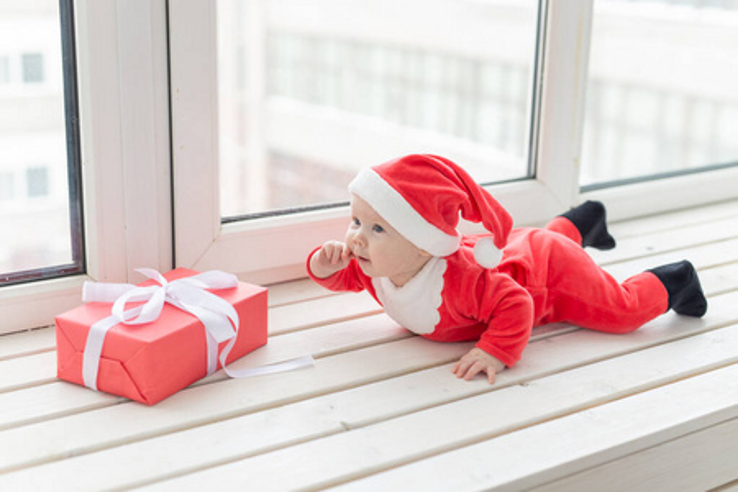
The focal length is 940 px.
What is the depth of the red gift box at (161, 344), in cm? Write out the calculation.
Edges: (55, 335), (266, 335)
Real size ≈ 25.6 cm
Size in the image = 266 − 55 = 211 px
Distance from the camera = focal length × real size / size in the image = 940 × 25.6 / 211 = 114.0 cm
